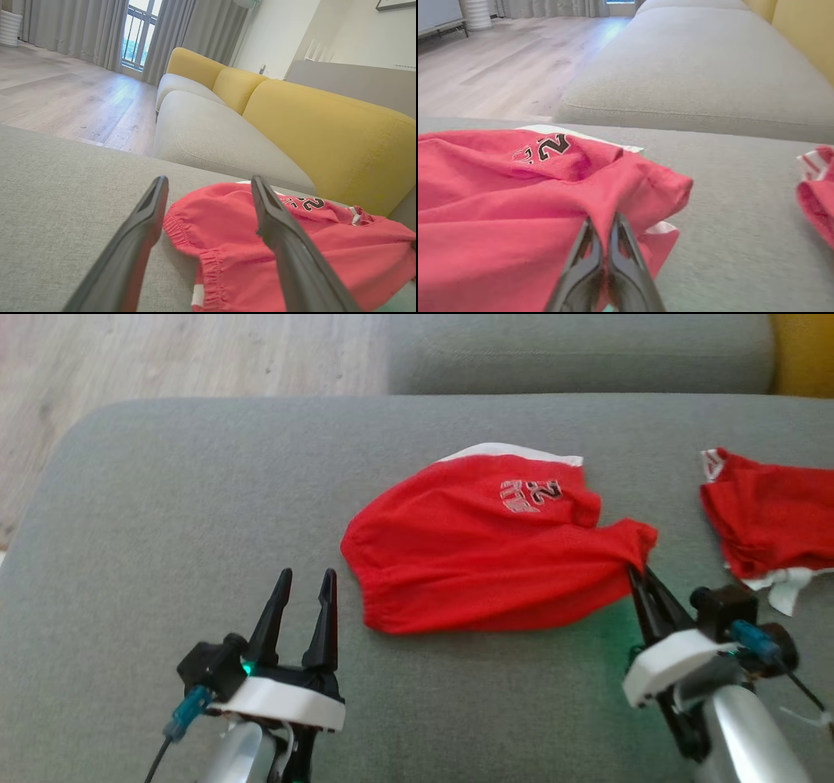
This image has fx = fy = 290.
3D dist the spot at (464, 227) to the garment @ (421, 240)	3cm
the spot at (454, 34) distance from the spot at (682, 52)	298cm
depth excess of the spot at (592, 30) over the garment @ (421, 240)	269cm
